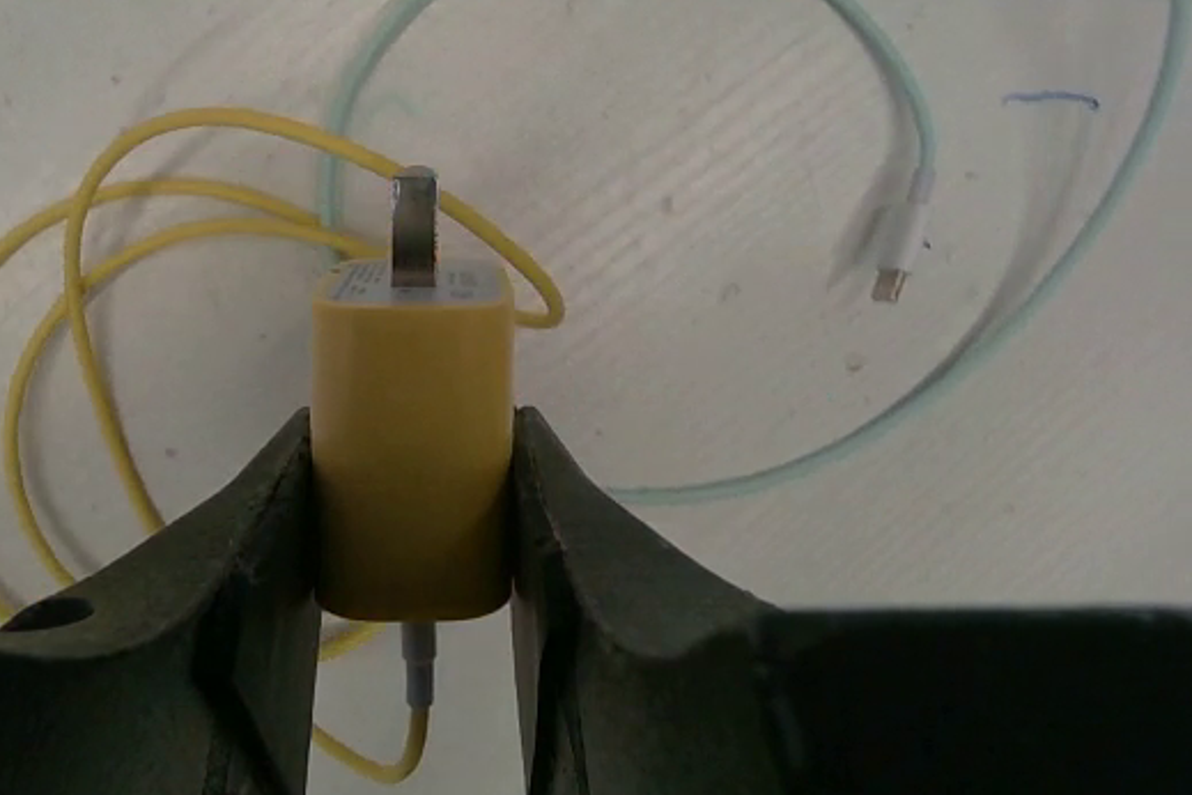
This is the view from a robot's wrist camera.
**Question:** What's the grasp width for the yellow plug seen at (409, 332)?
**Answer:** 2.6cm, roughly.

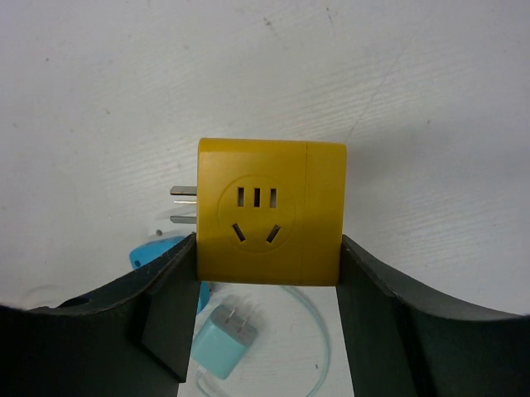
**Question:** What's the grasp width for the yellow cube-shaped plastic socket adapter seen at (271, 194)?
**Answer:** 5.5cm, roughly.

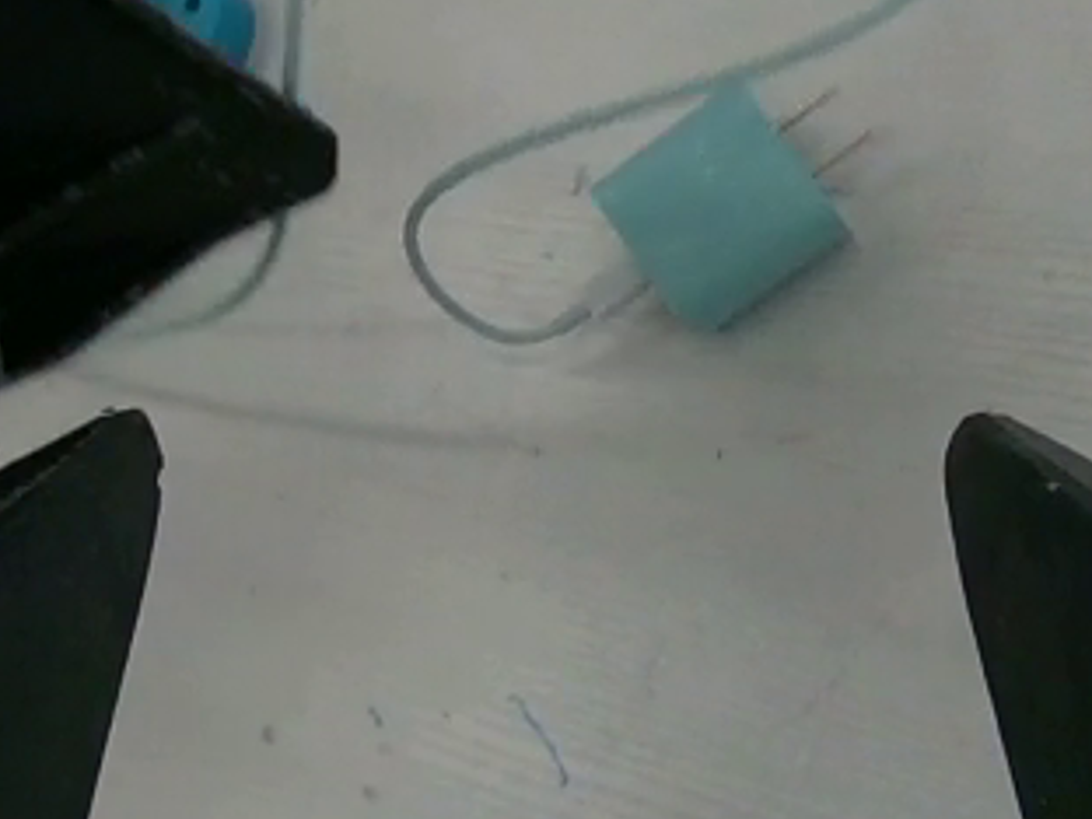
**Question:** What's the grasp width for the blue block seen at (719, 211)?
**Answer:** 4.3cm, roughly.

